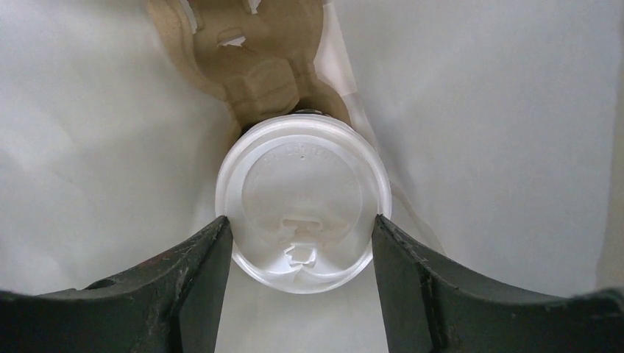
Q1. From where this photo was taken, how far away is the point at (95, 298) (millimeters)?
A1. 54

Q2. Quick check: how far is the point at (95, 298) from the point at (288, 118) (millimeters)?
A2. 96

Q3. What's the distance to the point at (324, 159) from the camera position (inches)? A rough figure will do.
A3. 5

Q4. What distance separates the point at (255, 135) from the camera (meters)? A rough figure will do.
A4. 0.14

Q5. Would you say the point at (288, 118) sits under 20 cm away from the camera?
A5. yes

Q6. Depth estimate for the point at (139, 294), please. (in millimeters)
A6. 65

